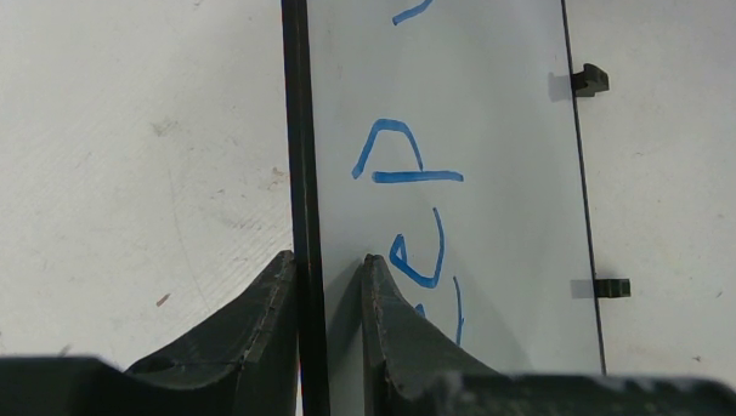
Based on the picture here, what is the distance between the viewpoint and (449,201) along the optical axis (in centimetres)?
20.7

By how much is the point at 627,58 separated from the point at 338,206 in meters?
0.353

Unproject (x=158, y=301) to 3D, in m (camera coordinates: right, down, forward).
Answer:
(-0.154, 0.069, 0.380)

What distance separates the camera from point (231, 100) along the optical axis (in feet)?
1.299

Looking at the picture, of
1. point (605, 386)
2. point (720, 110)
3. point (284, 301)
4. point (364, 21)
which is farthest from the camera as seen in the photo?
point (720, 110)

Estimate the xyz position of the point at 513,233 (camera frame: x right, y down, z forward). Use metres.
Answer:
(0.072, 0.013, 0.263)

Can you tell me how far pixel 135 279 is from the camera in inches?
15.01

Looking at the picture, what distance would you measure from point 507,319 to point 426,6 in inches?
5.57

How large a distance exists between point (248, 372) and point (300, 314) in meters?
0.055

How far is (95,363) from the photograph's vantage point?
0.111 feet

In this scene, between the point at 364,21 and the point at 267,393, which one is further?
the point at 364,21

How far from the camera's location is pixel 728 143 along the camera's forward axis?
0.403 meters

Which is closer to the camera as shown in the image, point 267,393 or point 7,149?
point 267,393

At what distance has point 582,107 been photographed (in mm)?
402

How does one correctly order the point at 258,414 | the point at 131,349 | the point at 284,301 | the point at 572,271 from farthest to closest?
the point at 131,349
the point at 572,271
the point at 284,301
the point at 258,414

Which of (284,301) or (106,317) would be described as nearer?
(284,301)

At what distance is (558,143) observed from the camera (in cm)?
34.7

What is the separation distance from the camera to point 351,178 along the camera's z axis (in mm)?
153

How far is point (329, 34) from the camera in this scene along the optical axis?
151mm

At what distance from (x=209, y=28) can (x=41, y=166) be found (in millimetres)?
165

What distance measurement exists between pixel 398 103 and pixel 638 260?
0.293 metres

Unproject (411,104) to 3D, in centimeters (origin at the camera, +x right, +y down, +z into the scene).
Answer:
(1.5, -3.7, 18.8)

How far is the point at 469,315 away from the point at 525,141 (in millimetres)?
125
